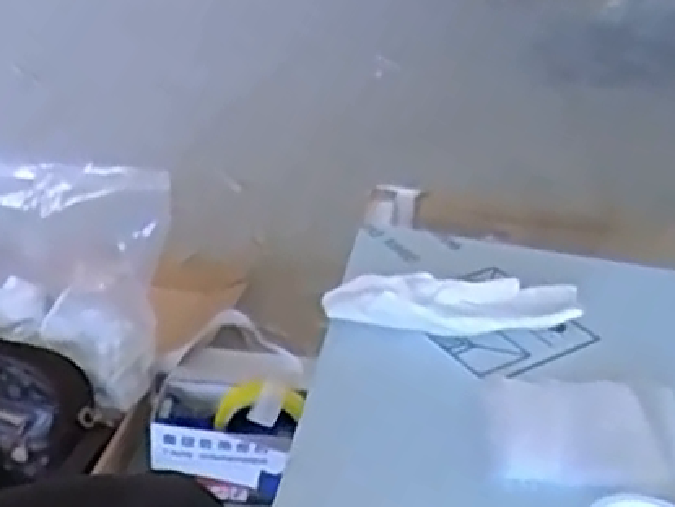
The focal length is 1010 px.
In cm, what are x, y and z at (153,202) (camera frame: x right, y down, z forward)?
(-17.5, -4.9, 96.0)

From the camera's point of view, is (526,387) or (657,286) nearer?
(526,387)

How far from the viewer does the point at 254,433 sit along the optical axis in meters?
1.022

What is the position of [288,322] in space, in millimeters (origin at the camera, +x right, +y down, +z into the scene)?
(-69, 97, 1416)

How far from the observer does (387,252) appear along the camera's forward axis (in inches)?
26.93

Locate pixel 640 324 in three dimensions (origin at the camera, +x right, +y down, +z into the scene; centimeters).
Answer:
(18.1, 4.2, 61.0)

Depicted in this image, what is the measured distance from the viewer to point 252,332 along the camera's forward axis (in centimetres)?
124.6

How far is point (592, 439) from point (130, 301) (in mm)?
642

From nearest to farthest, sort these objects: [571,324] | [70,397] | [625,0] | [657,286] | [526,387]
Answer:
[526,387] < [571,324] < [657,286] < [70,397] < [625,0]

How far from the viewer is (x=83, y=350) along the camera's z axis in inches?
41.93

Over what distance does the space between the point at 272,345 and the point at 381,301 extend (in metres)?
0.636

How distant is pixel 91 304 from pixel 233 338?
0.251 m

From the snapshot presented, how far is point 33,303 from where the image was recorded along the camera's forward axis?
3.566 feet

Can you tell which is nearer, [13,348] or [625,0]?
[13,348]

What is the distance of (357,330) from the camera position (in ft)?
1.909

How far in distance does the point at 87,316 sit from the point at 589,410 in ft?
2.163

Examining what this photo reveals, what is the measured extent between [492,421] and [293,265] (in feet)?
3.220

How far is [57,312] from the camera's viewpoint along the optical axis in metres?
1.049

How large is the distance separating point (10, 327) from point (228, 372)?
23.8 cm

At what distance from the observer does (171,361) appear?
1.169 m

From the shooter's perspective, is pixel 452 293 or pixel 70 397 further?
pixel 70 397

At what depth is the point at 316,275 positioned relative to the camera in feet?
4.769

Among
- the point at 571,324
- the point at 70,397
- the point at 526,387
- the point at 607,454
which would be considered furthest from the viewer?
the point at 70,397
